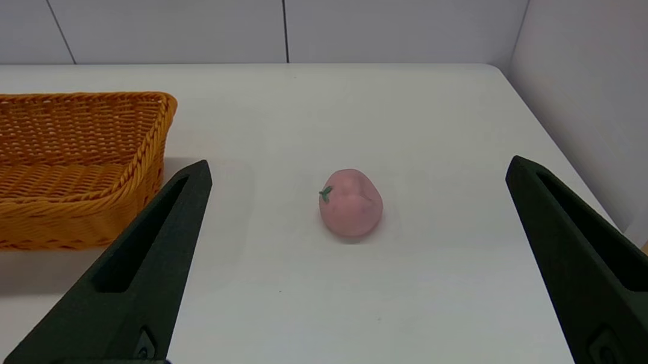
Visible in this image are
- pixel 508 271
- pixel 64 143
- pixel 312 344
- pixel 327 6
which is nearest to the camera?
pixel 312 344

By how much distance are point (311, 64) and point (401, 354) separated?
0.625m

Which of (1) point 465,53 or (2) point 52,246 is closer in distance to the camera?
(2) point 52,246

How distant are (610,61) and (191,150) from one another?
62.4cm

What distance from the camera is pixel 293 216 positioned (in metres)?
0.491

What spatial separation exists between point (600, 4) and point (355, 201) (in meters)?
0.489

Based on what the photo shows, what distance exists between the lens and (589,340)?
9.1cm

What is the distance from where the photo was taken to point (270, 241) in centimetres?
45.8

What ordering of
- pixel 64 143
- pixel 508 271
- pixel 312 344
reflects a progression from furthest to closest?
pixel 64 143 → pixel 508 271 → pixel 312 344

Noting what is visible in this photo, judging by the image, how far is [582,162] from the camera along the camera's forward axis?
0.632 m

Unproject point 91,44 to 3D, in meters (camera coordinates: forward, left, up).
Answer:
(0.766, 0.490, 0.294)

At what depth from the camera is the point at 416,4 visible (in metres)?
0.762

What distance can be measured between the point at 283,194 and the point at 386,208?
0.135 metres

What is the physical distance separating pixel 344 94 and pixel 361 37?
15.4cm

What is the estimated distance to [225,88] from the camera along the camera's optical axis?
73.2 cm

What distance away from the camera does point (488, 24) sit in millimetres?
795

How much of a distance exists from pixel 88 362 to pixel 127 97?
517 mm

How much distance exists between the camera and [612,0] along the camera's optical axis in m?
0.570

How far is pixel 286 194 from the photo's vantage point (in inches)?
20.50

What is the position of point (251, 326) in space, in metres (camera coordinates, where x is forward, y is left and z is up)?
(0.374, 0.072, -0.144)

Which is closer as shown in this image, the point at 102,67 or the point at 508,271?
the point at 508,271

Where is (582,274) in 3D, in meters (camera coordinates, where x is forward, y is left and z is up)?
(0.094, -0.062, -0.022)

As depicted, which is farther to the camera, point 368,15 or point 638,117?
point 368,15
